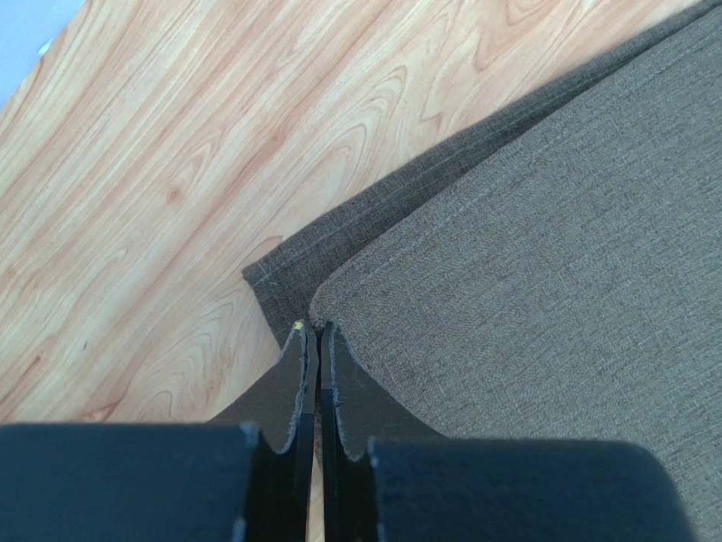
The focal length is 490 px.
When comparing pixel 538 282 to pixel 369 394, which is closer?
pixel 369 394

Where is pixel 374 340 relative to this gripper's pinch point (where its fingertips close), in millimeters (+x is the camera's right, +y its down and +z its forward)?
(18, 10, 65)

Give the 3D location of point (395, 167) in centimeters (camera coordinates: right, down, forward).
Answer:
(1.5, -4.6, 22.0)

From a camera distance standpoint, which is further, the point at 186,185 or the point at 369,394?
the point at 186,185

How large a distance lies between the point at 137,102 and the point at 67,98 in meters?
0.04

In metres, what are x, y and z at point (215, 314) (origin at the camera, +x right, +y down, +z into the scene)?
(-0.067, 0.020, 0.219)

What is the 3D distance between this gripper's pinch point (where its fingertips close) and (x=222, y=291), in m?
0.09

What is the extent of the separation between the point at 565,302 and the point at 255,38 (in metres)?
0.18

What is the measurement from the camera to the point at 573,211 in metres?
0.21

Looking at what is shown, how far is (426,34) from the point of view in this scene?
222mm

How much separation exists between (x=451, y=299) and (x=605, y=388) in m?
0.07

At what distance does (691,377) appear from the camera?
8.30 inches

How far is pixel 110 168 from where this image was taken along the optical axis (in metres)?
0.22

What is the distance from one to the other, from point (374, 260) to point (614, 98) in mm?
123

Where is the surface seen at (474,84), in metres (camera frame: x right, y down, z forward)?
(0.050, -0.082, 0.221)

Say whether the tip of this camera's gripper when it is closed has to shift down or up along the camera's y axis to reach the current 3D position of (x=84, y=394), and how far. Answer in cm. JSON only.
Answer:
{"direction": "down", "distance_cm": 3.8}

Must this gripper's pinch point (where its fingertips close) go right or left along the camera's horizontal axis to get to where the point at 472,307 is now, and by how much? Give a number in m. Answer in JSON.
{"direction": "right", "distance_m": 0.060}

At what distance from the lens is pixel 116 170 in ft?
0.73

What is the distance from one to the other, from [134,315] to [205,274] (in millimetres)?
39

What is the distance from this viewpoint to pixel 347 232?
219 millimetres

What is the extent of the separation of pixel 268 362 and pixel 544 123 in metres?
0.16

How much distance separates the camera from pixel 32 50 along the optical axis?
220 millimetres

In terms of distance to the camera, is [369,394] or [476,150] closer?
[369,394]

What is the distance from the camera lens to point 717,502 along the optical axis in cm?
20.9

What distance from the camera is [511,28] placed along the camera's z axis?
221mm
